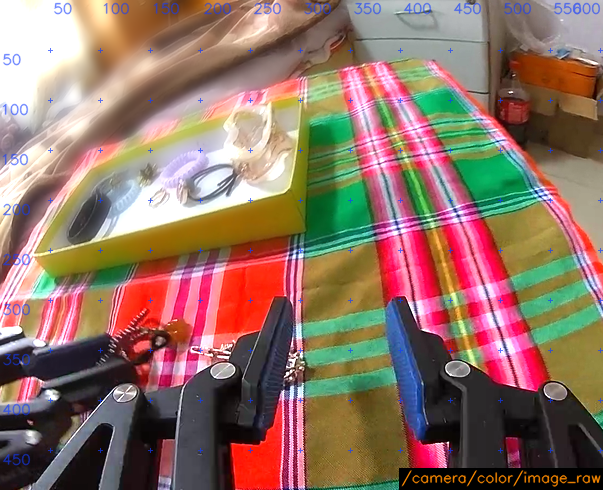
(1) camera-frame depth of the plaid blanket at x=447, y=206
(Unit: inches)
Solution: 7.3
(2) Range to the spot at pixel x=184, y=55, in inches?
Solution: 38.0
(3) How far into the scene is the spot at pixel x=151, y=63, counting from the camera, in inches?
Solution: 43.8
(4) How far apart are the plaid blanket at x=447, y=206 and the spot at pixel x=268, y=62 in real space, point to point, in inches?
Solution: 25.8
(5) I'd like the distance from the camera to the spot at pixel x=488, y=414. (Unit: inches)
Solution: 2.3
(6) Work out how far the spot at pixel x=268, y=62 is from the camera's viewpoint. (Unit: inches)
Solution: 26.8
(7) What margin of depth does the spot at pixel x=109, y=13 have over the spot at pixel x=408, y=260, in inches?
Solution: 48.4
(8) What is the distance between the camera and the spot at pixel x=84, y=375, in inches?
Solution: 4.7
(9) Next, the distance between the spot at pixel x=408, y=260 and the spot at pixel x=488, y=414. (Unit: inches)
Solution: 4.6
